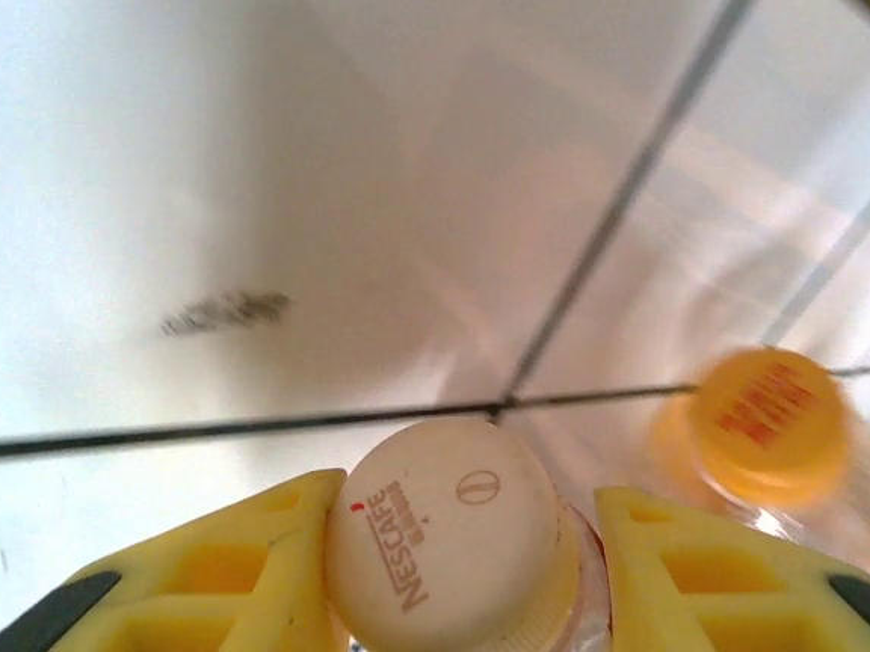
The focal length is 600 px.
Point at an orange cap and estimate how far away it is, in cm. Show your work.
Pixel: (768, 418)
Endpoints: (768, 347), (768, 503)
Apparent size = 503 - 347 = 156 px
True size ≈ 3.1 cm
Distance = focal length × true size / apparent size = 600 × 3.1 / 156 = 11.9 cm
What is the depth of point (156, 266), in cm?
7.4
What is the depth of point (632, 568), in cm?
6.5
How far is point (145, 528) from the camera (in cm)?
10.3
